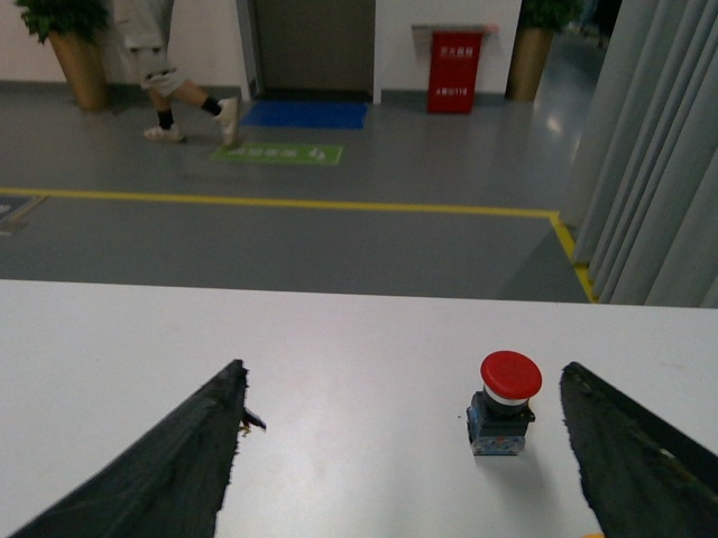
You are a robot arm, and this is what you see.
Pick the farther one: the red-capped button at x=505, y=407 or the point at x=631, y=464. -> red-capped button at x=505, y=407
Pick the farther one: the point at x=635, y=421 or the point at x=652, y=345. -> point at x=652, y=345
Pick the farther one: the point at x=451, y=424 or the point at x=226, y=452. -> point at x=451, y=424
Judging from the image, how far is the point at x=226, y=452 from the red-capped button at x=505, y=407, in centimeters? Number only. -> 23.0
The point at x=275, y=463 — depth, in centimeters? Number only. -> 31.1
Estimate the distance between the camera and the point at x=449, y=463. Measure in centimeters. Number only. -> 31.0
Could you tell me how far apart the point at x=631, y=464 and the point at x=275, y=463 really are, in centimeters? Number only. -> 27.8
Could you tell me how far apart the point at x=652, y=345 and the point at x=451, y=424 really are, in centimeters? Number only. -> 21.2
